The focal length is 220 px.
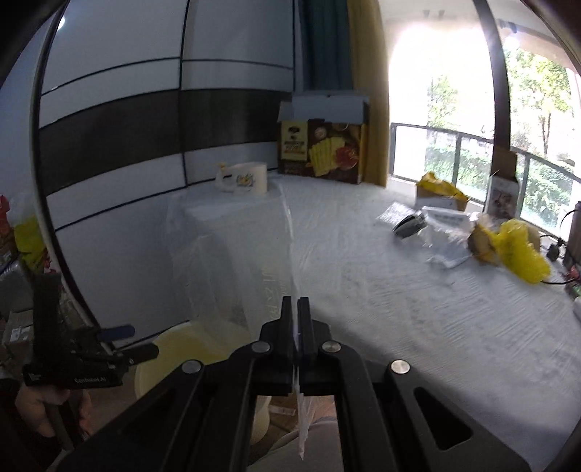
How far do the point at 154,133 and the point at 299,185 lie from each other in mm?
540

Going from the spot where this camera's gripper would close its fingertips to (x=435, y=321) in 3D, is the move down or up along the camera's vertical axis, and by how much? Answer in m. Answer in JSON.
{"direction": "down", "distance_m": 0.047}

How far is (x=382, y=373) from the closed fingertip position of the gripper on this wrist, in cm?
7.2

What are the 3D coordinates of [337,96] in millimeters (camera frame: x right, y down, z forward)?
(165, -557, 699)

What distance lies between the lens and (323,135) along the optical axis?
0.70m

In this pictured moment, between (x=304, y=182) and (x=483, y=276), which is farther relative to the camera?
(x=304, y=182)

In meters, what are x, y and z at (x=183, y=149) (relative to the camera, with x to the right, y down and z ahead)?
(-0.395, -0.340, 0.681)

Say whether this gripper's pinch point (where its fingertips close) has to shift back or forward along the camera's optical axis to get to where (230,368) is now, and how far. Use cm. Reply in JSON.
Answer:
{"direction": "back", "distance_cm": 6.4}

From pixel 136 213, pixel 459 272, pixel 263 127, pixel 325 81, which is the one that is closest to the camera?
pixel 459 272

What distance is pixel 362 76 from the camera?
62.3cm

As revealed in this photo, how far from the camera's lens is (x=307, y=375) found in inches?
2.71

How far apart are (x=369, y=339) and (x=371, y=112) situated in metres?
0.77

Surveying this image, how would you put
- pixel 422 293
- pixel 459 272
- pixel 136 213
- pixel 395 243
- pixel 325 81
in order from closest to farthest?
pixel 422 293 < pixel 459 272 < pixel 395 243 < pixel 136 213 < pixel 325 81

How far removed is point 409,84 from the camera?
1707mm

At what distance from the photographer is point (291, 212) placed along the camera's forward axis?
485mm

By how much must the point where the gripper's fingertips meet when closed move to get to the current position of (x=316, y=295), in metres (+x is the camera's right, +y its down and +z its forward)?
(0.024, 0.022, 0.117)

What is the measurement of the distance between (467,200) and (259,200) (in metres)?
0.56

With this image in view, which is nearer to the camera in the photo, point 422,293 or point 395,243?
point 422,293

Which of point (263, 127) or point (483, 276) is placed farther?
point (263, 127)

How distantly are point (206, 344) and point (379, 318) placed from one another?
1.060 feet

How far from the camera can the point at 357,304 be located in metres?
0.23

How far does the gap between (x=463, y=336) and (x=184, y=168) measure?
34.29 inches

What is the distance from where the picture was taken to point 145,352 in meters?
0.18

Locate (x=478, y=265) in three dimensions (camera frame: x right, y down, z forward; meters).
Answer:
(0.306, 0.036, 0.272)

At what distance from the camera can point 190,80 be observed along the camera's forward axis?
582 mm

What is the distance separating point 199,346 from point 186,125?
0.71m

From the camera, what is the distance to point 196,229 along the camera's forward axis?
1.505 ft
